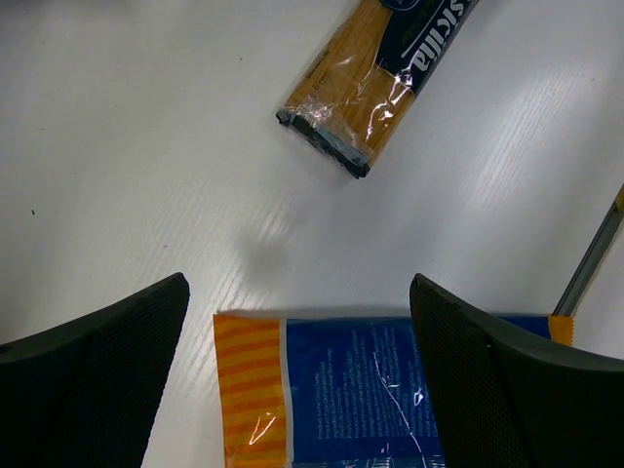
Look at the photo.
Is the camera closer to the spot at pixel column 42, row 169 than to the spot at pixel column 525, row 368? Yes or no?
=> No
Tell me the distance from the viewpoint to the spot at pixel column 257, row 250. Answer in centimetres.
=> 29.0
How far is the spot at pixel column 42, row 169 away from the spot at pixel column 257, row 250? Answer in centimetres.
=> 17.2
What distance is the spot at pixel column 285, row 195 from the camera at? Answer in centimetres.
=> 28.9
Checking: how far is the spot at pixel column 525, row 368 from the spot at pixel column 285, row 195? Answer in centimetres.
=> 23.7
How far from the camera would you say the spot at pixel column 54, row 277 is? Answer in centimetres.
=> 28.6
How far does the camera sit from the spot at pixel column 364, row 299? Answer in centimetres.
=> 29.3
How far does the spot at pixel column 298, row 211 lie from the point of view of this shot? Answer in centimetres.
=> 29.0
